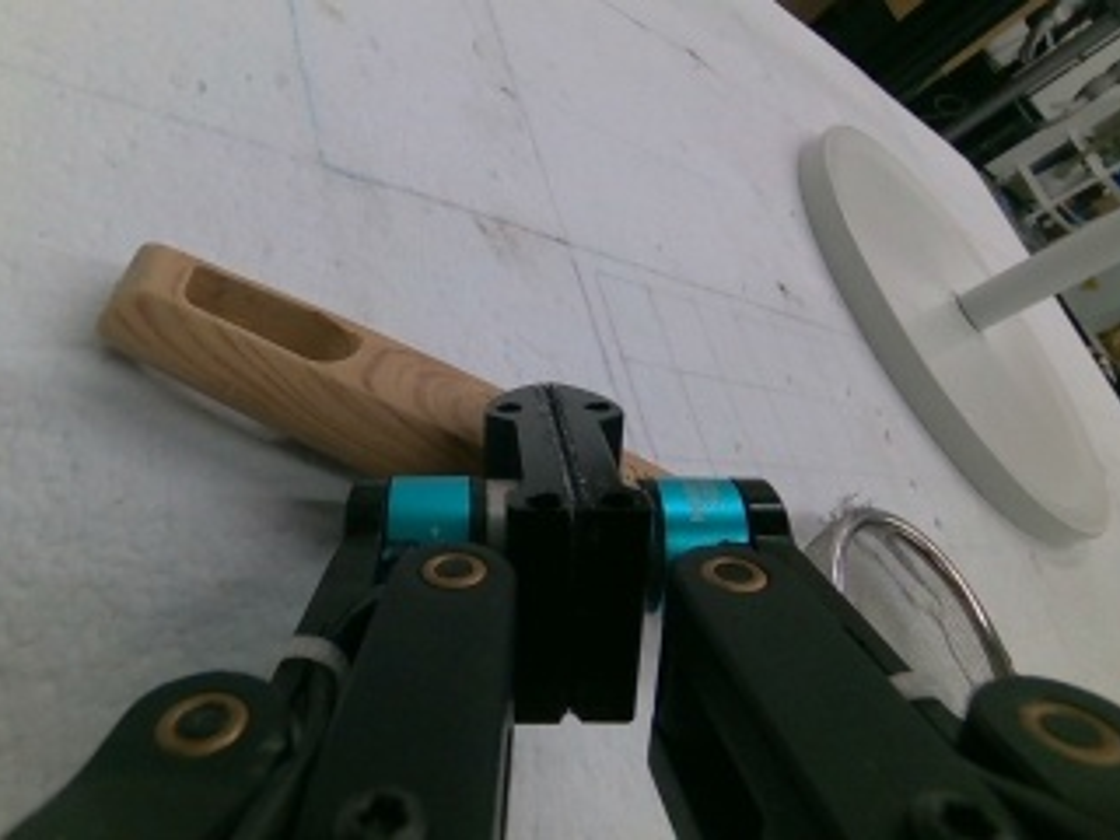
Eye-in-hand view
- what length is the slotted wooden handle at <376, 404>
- 5.0 cm
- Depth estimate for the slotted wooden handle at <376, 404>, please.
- 9.2 cm
